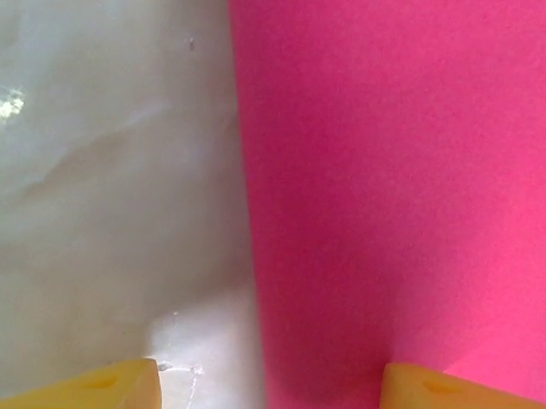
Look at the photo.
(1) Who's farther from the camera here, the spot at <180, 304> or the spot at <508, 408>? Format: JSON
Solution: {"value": "spot at <180, 304>"}
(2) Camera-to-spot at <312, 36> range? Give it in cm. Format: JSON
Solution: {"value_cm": 8.4}
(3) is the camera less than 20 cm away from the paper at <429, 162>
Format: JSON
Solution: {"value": true}
